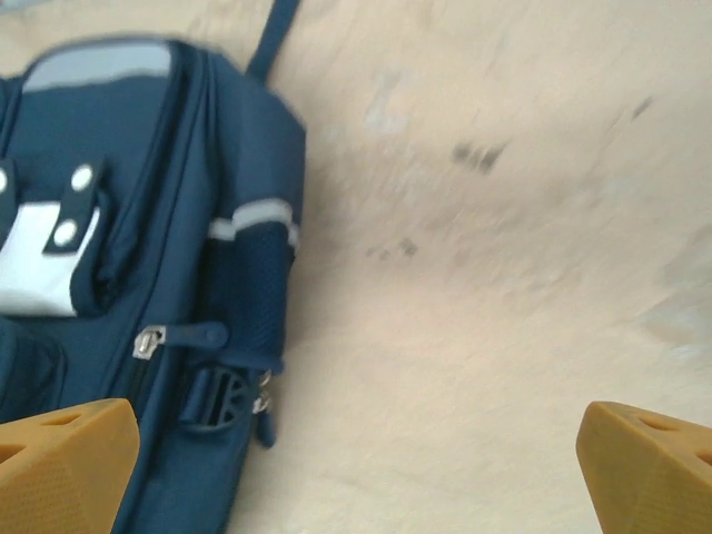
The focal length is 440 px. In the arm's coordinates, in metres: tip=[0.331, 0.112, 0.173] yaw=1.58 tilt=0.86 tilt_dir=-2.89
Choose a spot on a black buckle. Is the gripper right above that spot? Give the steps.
Black buckle: at (218, 398)
Going straight down, the gripper lands at: (437, 425)
Offset right in the picture ≈ -0.097 m
Offset up in the picture ≈ 0.012 m
Picture right, in the arm's axes = (cos(yaw), sin(yaw)) = (cos(1.58), sin(1.58)) = (-0.009, 1.000)
Picture up, in the arm's axes = (-sin(yaw), cos(yaw)) = (-1.000, -0.009)
Move = offset right * picture right + offset up * picture up = -0.097 * (-0.009, 1.000) + 0.012 * (-1.000, -0.009) = (-0.011, -0.097) m
Target = tip + move = (0.331, 0.112) + (-0.011, -0.097) = (0.320, 0.015) m
Length of the move = sqrt((-0.011)^2 + (-0.097)^2) = 0.098 m
Lined up (within 0.02 m)? 0.098 >= 0.02, so no
